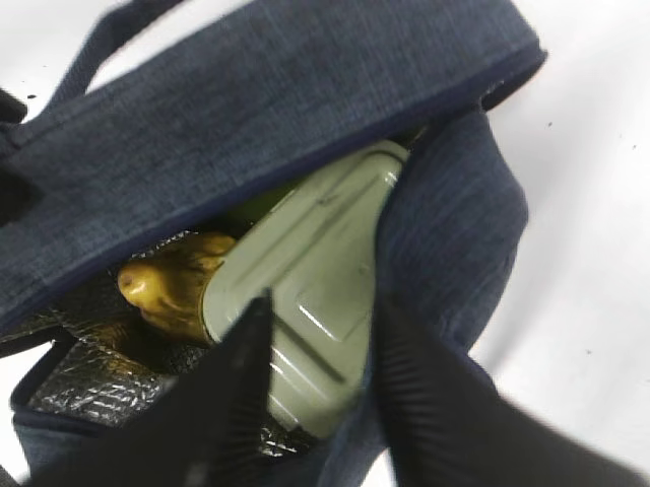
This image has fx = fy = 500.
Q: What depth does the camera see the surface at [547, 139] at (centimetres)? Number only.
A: 31
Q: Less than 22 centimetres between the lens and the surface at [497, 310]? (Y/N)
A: N
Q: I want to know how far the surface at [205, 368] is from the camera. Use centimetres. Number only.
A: 8
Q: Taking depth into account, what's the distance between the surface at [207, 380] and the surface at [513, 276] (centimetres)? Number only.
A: 26
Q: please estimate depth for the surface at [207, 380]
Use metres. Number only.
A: 0.08
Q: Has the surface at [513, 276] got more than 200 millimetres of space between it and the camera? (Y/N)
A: Y
